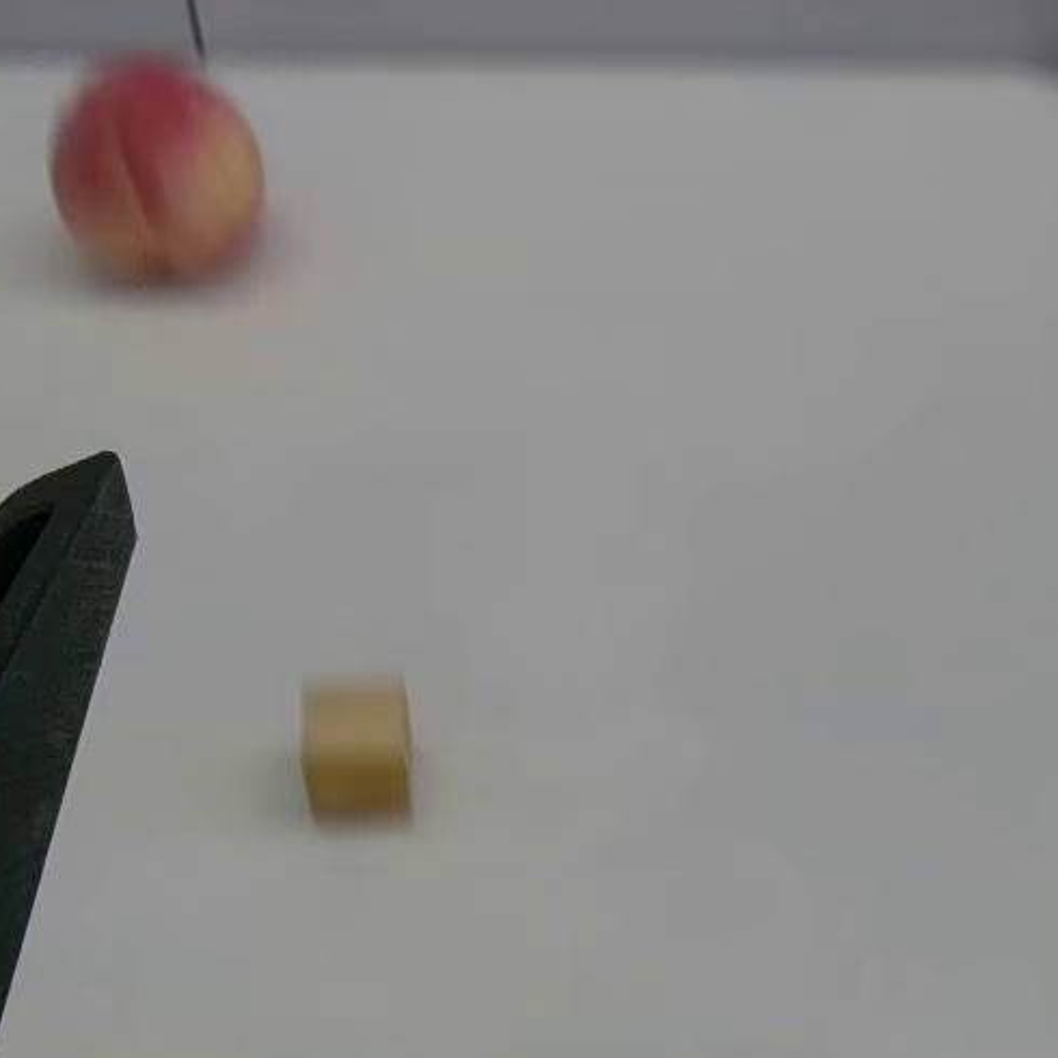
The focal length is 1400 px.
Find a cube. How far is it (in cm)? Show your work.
Location: (359, 709)
Edges: (352, 681), (358, 822)
Span in the image = √((358 - 352)² + (822 - 681)²) = 141 px
True span ≈ 3.7 cm
Depth = focal length × true span / span in the image = 1400 × 3.7 / 141 = 36.7 cm
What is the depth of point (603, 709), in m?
0.402
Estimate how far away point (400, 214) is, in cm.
59.7
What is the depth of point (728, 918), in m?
0.351
